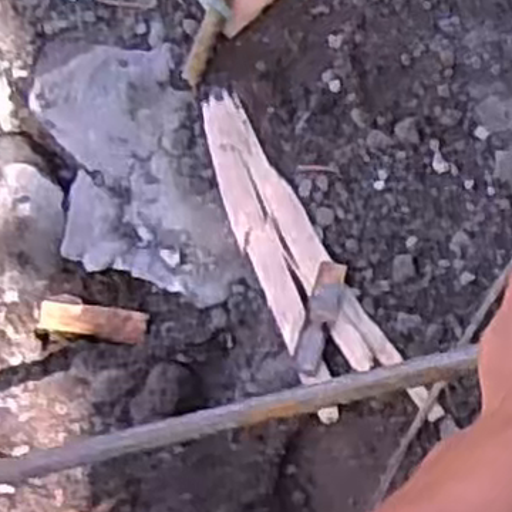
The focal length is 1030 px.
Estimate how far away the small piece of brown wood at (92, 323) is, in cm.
53.2
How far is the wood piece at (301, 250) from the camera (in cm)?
50.5
